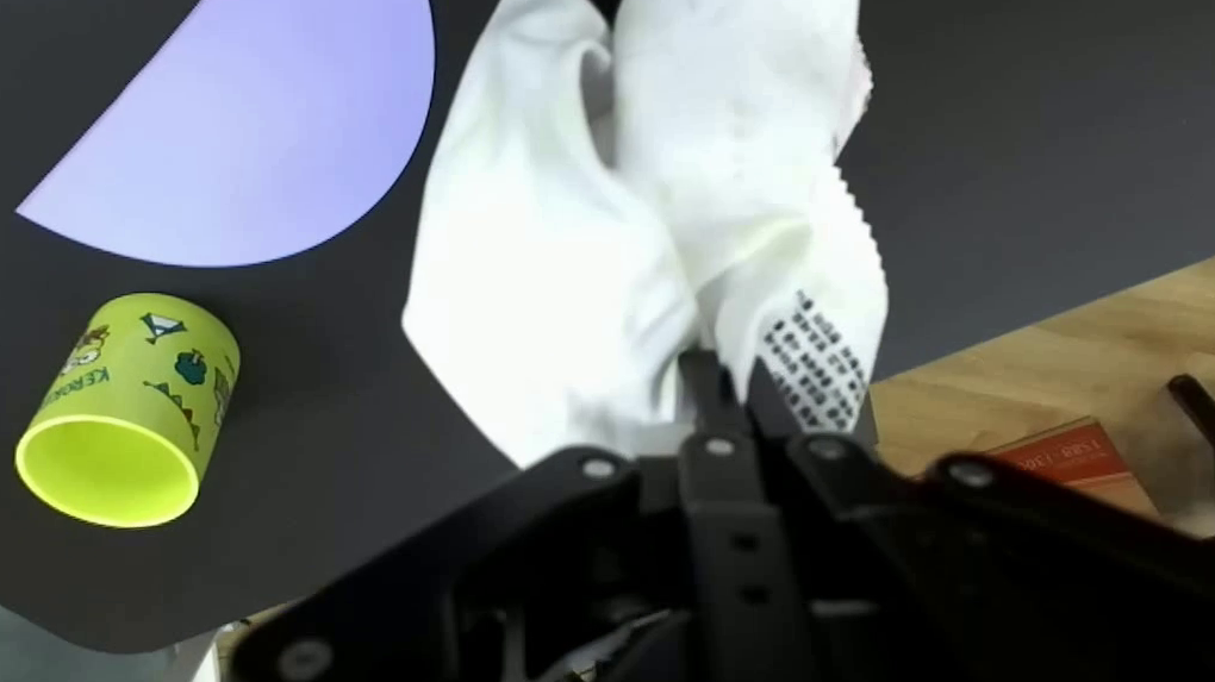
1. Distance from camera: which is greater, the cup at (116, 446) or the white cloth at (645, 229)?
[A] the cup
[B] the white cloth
[A] the cup
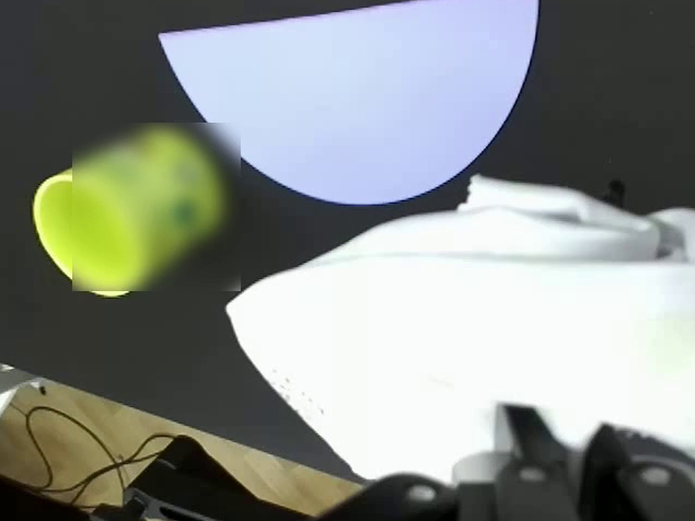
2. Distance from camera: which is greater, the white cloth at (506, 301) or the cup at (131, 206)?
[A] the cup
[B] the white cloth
[A] the cup
